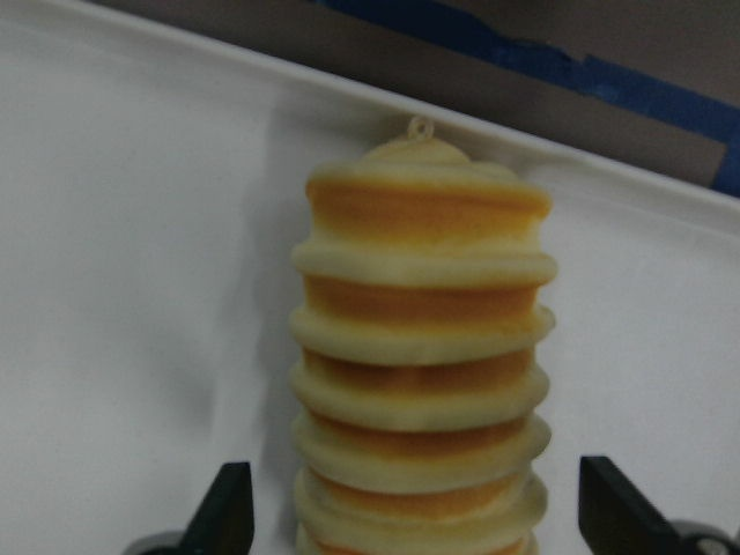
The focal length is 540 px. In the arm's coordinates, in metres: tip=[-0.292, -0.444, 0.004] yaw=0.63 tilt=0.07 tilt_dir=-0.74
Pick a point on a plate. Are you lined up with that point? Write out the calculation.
Plate: at (160, 147)
Where the gripper would land: (411, 471)
Error right in the picture ≈ -0.067 m
Error up in the picture ≈ 0.095 m
Picture right, in the arm's axes = (cos(yaw), sin(yaw)) = (cos(0.63), sin(0.63)) = (0.808, 0.589)
Picture up, in the arm's axes = (-sin(yaw), cos(yaw)) = (-0.589, 0.808)
Move = error right × picture right + error up × picture up = -0.067 × (0.808, 0.589) + 0.095 × (-0.589, 0.808) = (-0.110, 0.037) m
New position = tip + move = (-0.292, -0.444) + (-0.110, 0.037) = (-0.402, -0.407) m
Length of the move = √((-0.110)² + 0.037²) = 0.116 m
Lined up (within 0.02 m)? 0.116 ≥ 0.02, so no
